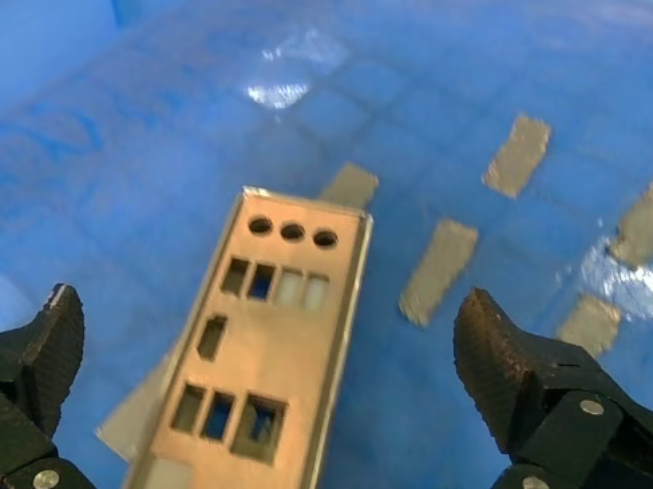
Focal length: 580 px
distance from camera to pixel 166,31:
0.297 m.
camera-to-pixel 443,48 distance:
0.296 m.
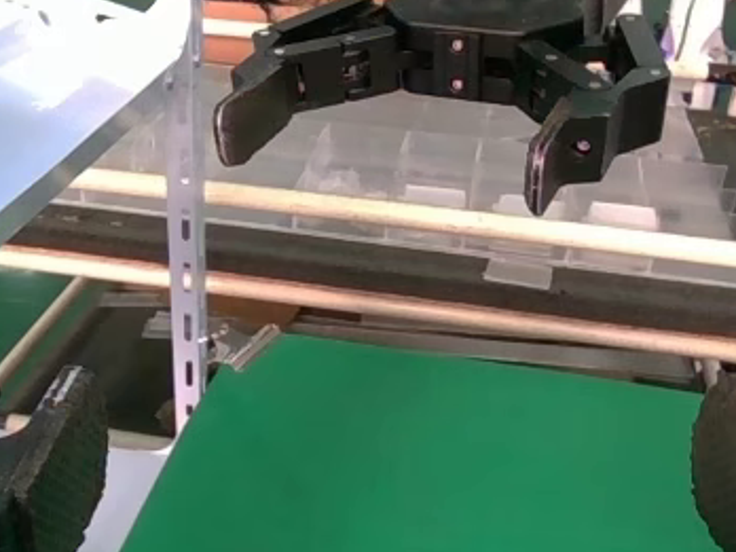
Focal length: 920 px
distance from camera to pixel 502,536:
0.679 m.
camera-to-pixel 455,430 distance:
0.783 m.
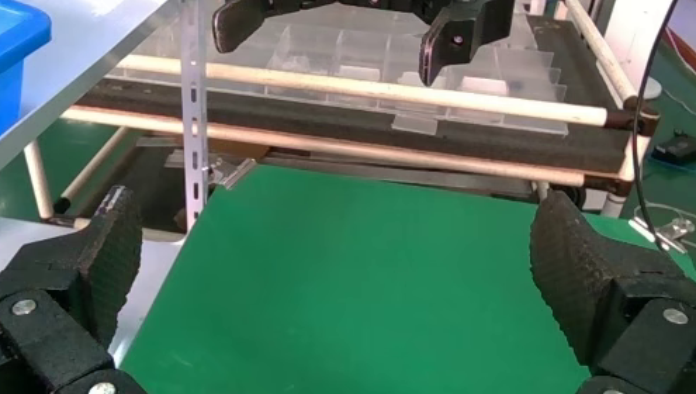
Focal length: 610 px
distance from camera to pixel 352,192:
0.855 m.
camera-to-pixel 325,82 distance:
1.005 m.
